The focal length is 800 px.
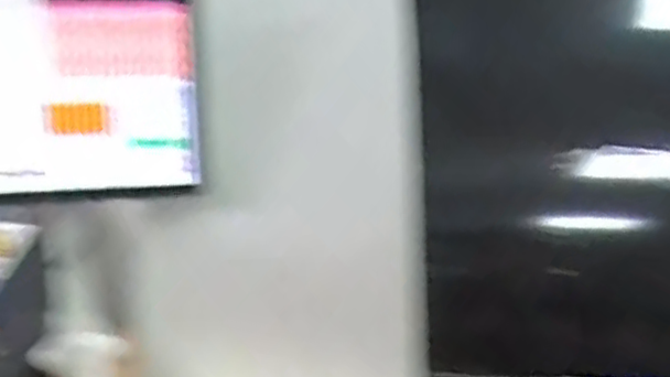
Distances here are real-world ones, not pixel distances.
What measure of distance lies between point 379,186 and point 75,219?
0.384 metres

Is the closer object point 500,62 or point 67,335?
point 67,335

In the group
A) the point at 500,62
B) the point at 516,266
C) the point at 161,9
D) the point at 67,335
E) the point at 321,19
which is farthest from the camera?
the point at 516,266

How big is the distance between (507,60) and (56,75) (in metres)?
0.717

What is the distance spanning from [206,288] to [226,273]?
36 millimetres

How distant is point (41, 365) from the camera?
3.276ft

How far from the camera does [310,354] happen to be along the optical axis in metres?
1.122

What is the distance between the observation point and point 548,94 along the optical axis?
124.9 centimetres

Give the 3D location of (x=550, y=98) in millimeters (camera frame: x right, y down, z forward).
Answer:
(334, -139, 1254)

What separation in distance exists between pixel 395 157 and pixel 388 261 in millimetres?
134

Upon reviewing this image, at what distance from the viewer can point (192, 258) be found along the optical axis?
1.167 m

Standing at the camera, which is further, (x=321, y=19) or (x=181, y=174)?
(x=321, y=19)

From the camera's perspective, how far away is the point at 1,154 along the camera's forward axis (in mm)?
912

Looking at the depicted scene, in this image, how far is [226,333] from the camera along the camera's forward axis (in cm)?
116.0

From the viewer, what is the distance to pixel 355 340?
107.6 centimetres

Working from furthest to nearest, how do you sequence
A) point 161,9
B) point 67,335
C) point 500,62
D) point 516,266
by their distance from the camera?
point 516,266 > point 500,62 > point 67,335 > point 161,9

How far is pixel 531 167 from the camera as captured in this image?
4.744ft

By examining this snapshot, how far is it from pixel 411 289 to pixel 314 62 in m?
0.337

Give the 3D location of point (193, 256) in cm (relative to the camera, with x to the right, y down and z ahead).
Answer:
(-20.8, 10.0, 116.7)

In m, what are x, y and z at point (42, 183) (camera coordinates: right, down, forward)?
(-0.345, -0.006, 0.930)

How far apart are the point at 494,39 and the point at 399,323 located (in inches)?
20.30

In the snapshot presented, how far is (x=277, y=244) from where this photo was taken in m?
1.141
